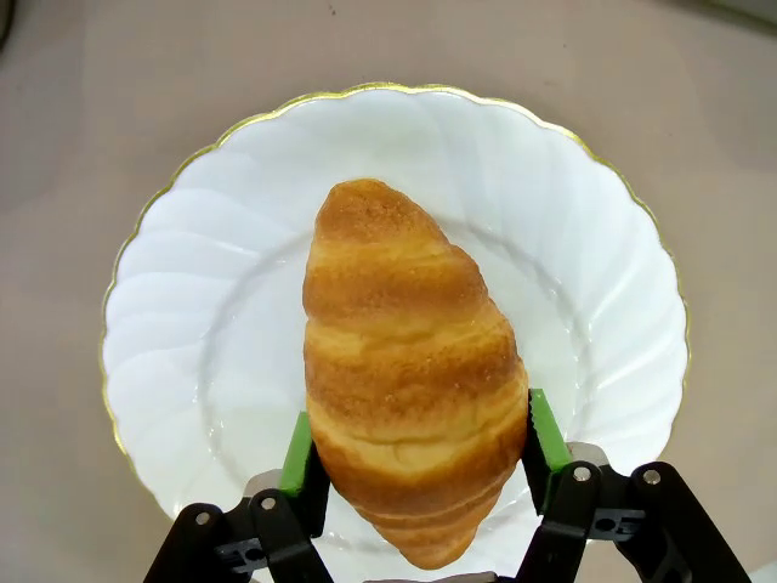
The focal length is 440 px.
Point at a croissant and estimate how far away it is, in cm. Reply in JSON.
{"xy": [417, 379], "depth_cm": 10.4}
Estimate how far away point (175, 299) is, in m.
0.131
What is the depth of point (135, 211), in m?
0.132
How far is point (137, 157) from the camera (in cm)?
12.6
